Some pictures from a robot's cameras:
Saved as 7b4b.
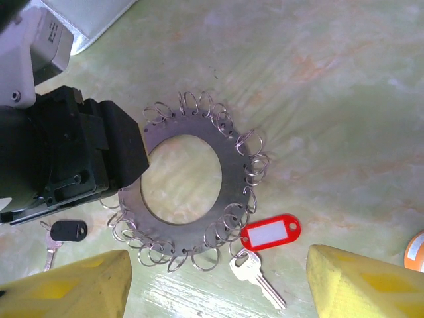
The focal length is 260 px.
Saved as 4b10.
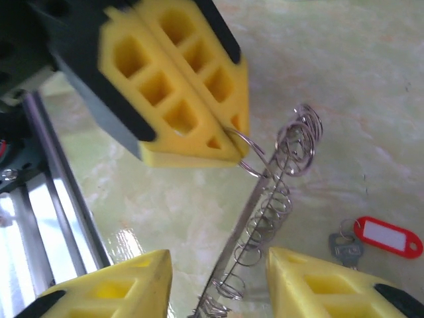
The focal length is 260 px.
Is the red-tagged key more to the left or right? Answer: Right
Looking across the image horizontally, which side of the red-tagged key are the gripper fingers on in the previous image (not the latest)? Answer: Left
